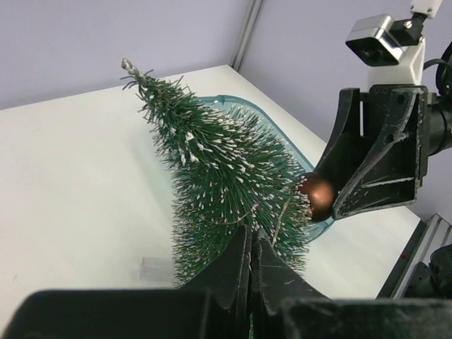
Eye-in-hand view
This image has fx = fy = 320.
**Keeping the tree @ (236, 173) visible while masking the glossy brown ball ornament @ (320, 192), from which side of the image should a card slide in: right or left?**
Right

**Suppose the robot spins its wrist half a turn around the camera's viewing axis. Would the glossy brown ball ornament @ (320, 192) then appear right or left of the tree @ (236, 173)?**
Left

